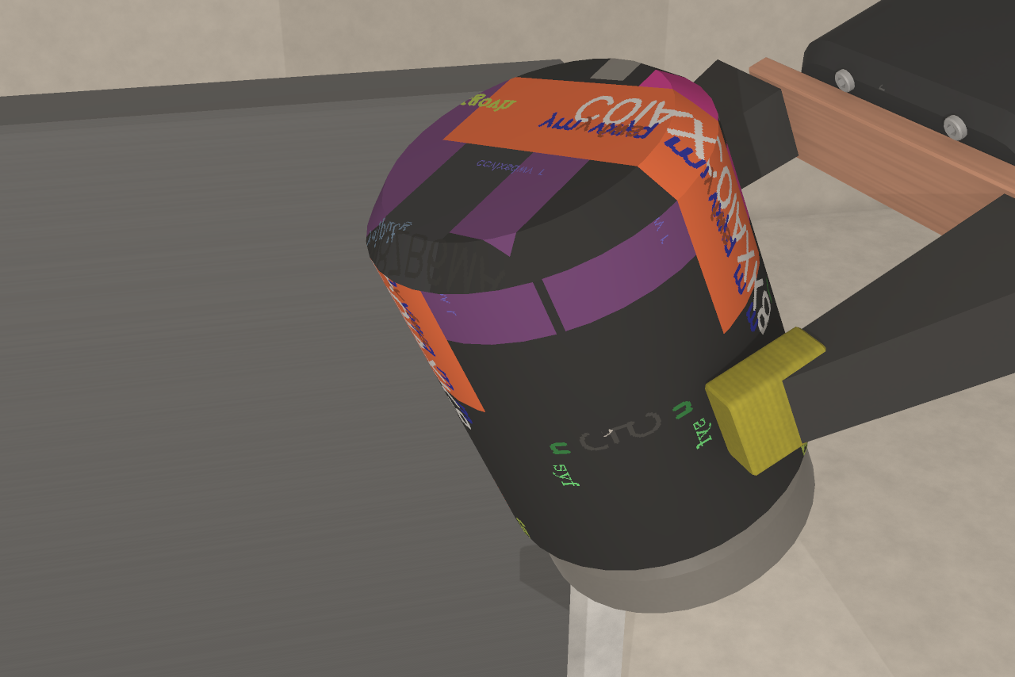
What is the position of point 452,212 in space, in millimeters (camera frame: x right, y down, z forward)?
(-9, -22, 202)

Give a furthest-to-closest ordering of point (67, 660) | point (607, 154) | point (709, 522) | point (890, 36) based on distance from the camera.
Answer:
point (67, 660) > point (890, 36) > point (709, 522) > point (607, 154)

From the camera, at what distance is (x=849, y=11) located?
9.572ft

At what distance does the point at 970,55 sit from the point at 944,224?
0.111 feet

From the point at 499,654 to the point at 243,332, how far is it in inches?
15.04

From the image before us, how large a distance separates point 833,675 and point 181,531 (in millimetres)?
1197

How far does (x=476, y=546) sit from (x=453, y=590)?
0.154 feet

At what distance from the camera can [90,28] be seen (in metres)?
2.611

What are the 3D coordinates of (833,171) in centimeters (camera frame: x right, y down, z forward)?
(7.5, -3.8, 27.1)

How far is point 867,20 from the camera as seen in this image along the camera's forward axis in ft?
0.856

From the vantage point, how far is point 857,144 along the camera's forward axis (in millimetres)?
253

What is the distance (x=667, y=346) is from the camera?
0.657 feet

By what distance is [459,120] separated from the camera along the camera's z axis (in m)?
0.227

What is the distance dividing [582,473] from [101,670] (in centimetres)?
80.4

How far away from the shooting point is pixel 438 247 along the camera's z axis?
196 millimetres

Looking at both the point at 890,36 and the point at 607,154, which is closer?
the point at 607,154

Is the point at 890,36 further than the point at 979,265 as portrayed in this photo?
Yes

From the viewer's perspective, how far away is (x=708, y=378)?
208mm

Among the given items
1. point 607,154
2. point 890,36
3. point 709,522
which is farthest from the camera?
point 890,36

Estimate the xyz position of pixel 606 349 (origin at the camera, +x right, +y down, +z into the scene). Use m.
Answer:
(0.016, 0.002, 0.197)

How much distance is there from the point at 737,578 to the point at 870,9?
130 mm

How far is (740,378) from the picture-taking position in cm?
20.4

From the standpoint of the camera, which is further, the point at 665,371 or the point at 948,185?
the point at 948,185
